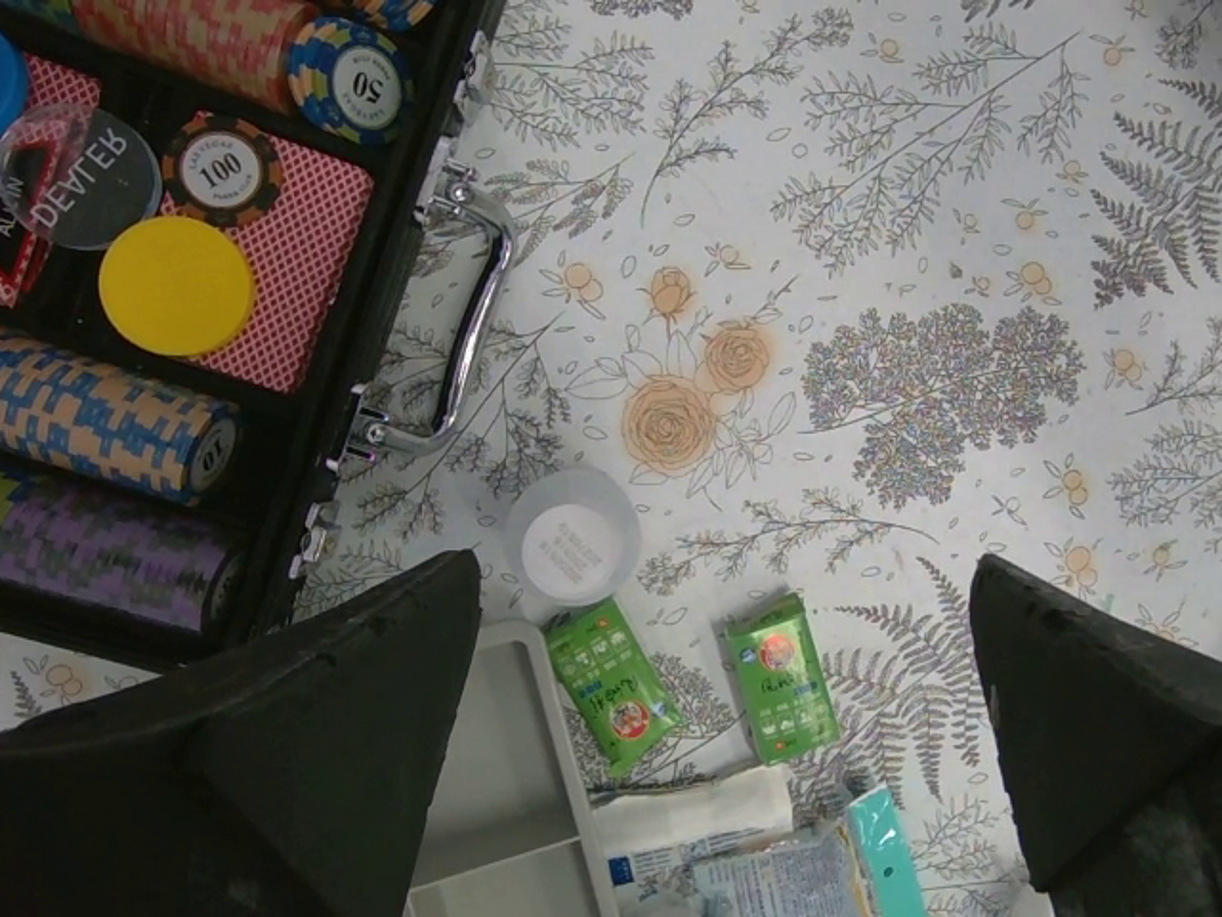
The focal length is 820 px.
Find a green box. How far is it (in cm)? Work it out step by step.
Position in the image: (778, 673)
Endpoints: (762, 616), (802, 754)
Apparent size = √((802 - 762)² + (754 - 616)²) = 144 px
True size ≈ 6.1 cm
Depth = focal length · true size / apparent size = 820 · 6.1 / 144 = 34.7 cm
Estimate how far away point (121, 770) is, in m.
0.06
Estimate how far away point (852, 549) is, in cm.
36.1
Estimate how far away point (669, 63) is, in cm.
34.3
